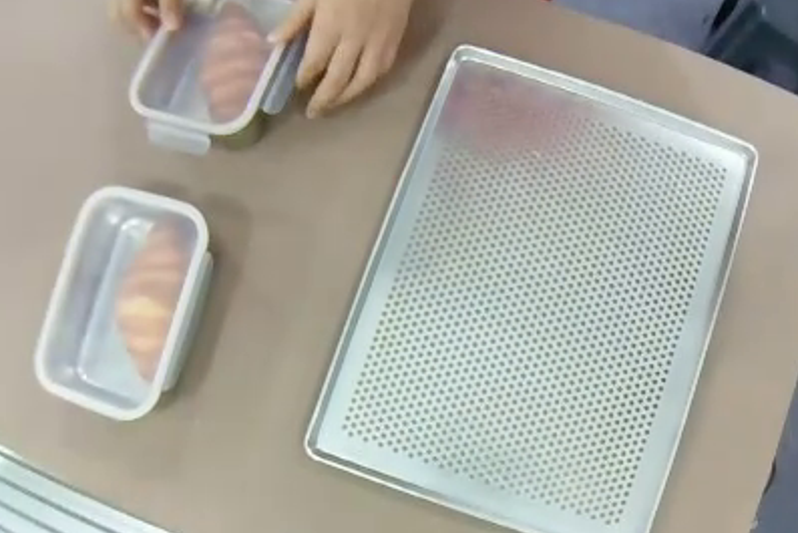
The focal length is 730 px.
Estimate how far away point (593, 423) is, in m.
0.63
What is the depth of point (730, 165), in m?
0.65
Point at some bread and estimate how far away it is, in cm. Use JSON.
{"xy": [157, 272], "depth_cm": 59.9}
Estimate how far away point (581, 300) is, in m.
0.64
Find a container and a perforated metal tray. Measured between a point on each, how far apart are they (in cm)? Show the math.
Container: pixel (85, 363), depth ≈ 62.0 cm
Perforated metal tray: pixel (515, 371), depth ≈ 63.1 cm
Offset in the image plane ≈ 40.3 cm
Depth offset = 63.1 - 62.0 = 1.1 cm
Distance = √(offset in the image plane² + depth offset²) = √(40.3² + 1.1²) = 40.3 cm
